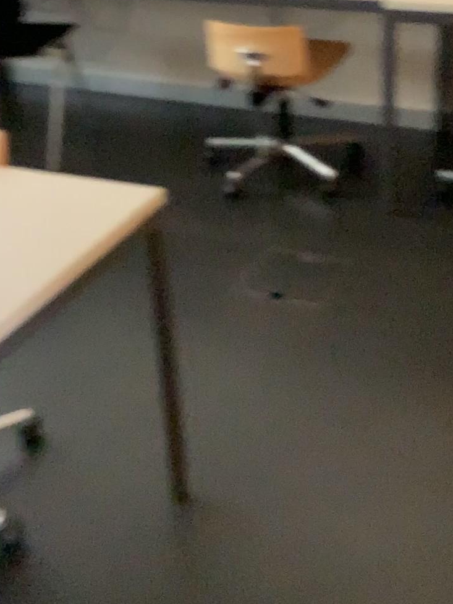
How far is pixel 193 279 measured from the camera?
305 centimetres

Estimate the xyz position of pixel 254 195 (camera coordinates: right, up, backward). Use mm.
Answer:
(98, 381, -3559)

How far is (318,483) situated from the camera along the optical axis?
2.25 meters

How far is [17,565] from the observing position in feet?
6.86

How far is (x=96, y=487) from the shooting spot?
2286mm

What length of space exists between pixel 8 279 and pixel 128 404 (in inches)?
38.5

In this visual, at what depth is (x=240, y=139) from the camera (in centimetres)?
392

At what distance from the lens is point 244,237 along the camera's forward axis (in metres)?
3.30

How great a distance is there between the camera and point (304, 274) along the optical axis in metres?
3.06

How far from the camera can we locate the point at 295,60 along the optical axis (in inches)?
133

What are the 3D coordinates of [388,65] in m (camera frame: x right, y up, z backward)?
(0.64, 0.94, -3.89)

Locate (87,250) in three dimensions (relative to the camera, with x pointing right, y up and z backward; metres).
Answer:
(-0.24, 0.09, -1.73)

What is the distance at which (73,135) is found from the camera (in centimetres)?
414
